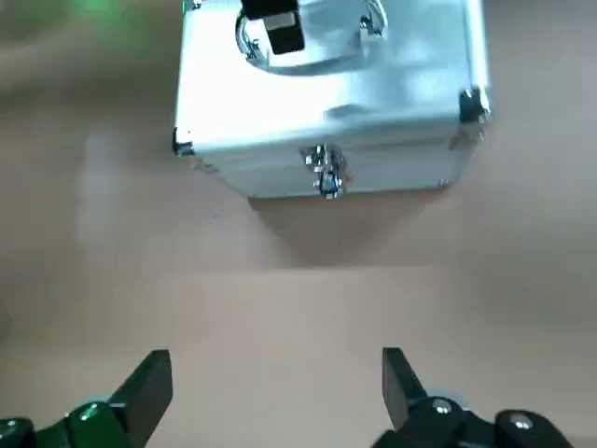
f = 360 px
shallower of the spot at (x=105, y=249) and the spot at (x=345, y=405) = The spot at (x=345, y=405)
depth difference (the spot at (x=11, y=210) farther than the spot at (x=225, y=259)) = 0.114 m
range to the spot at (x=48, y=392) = 0.474 m
